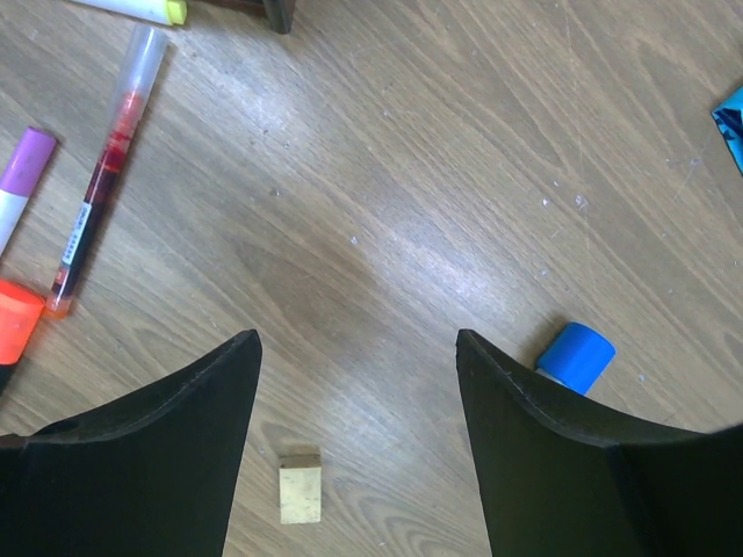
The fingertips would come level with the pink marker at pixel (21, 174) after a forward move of 0.086 m.
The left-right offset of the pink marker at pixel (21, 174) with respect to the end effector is 0.151 m to the left.
